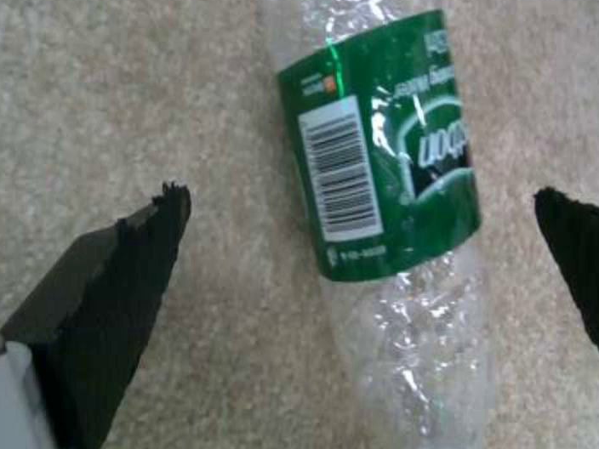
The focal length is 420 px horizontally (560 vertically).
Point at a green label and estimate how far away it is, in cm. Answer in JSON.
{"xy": [373, 107], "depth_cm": 11.9}
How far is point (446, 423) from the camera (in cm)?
13.6
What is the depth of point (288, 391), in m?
0.157
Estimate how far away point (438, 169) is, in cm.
12.3
